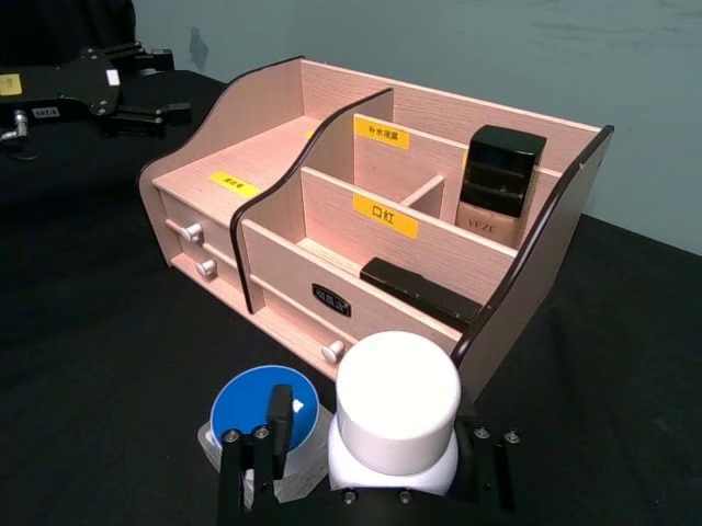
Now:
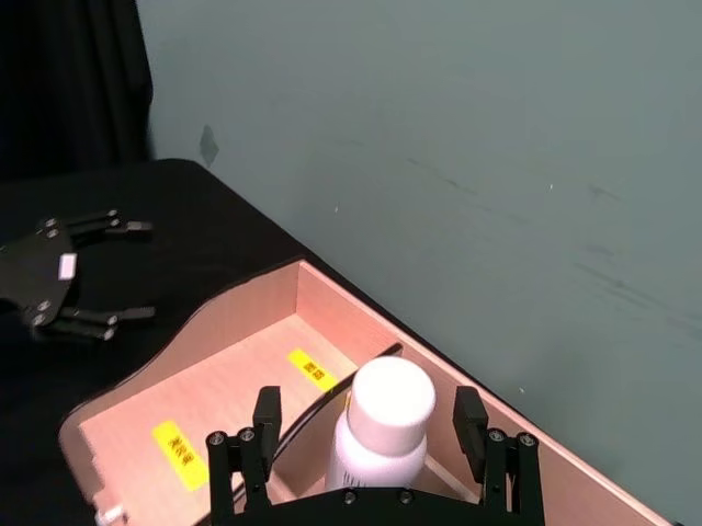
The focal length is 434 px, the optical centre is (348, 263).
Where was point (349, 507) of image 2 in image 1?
on the gripper
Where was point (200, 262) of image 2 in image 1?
hidden
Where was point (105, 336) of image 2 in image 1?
[156, 121]
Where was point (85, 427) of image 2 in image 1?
[156, 181]
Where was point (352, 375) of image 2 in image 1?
[355, 103]
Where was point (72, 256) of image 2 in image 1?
[115, 71]
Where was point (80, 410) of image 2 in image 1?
[151, 166]
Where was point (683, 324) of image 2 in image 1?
[622, 41]
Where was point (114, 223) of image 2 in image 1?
[141, 50]
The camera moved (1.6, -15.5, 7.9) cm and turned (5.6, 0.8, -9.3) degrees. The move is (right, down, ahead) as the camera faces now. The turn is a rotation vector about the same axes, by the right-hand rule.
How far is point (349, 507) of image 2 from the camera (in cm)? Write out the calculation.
Match in image 1: it moves with the camera, so can't triangulate
Depth by eye ≈ 10.1 cm
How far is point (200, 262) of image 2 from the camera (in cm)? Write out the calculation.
Match in image 1: hidden, so can't triangulate
Depth by eye ≈ 55.3 cm
